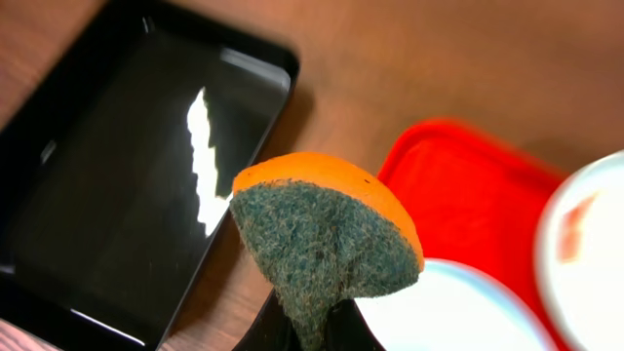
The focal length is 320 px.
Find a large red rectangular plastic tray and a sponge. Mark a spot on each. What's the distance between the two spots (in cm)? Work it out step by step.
Large red rectangular plastic tray: pixel (473, 189), depth ≈ 26.8 cm
Sponge: pixel (326, 224), depth ≈ 7.2 cm
Difference across the image ≈ 13.4 cm
Depth difference = 26.8 - 7.2 = 19.6 cm
Total distance = √(difference across the image² + depth difference²) = √(13.4² + 19.6²) = 23.7 cm
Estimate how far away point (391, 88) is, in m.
0.295
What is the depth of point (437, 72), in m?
0.300
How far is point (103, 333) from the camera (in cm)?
23.0
